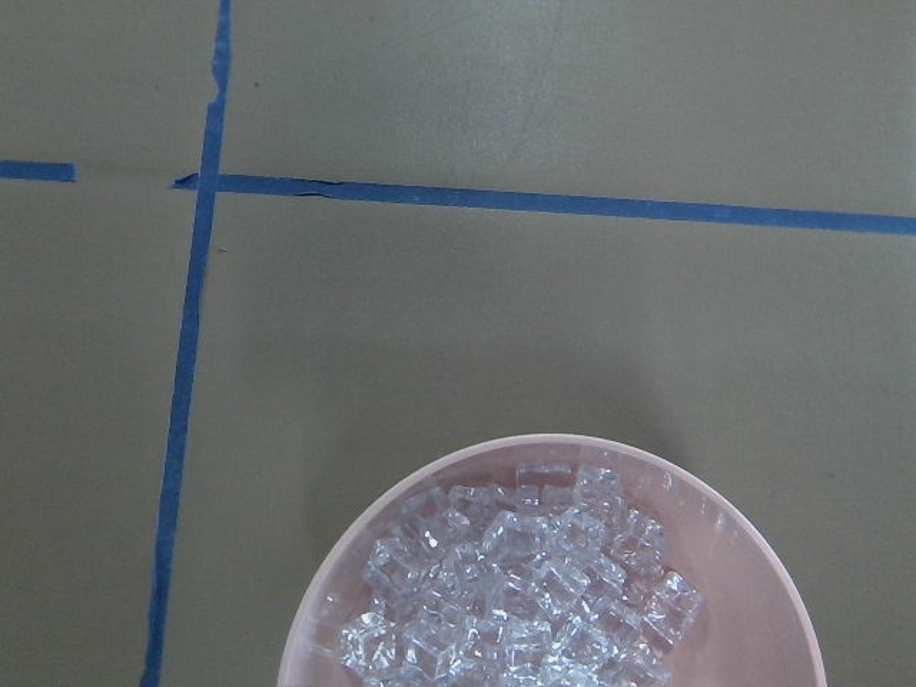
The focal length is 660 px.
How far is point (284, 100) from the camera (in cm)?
37.0
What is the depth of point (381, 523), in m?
0.27
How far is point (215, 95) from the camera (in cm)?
36.9
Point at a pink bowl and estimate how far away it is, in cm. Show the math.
Position in the image: (772, 603)
Edge pixels: (324, 561), (779, 561)
Size in pixels = 779 - 324 = 455 px
Real size: about 17.1 cm
Distance from the camera = focal length * real size / size in pixels = 660 * 17.1 / 455 = 24.8 cm
